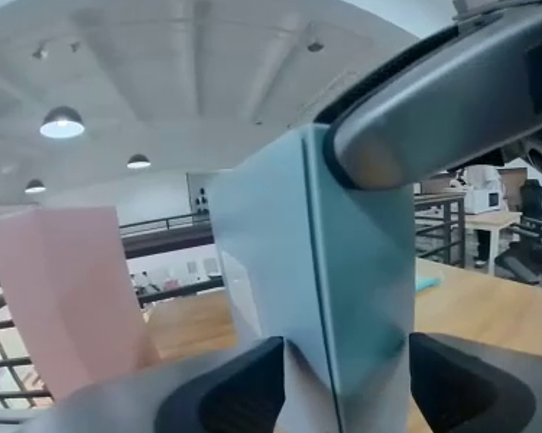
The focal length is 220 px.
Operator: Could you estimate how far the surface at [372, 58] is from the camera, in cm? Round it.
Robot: ~311 centimeters.
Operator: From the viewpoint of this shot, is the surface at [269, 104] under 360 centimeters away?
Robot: No.
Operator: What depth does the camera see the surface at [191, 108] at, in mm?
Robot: ~5384 millimeters.
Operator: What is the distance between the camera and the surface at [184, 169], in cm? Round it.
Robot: ~643 centimeters.
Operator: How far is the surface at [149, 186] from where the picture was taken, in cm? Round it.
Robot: ~632 centimeters.
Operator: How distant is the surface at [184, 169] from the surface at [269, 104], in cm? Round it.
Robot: ~299 centimeters.
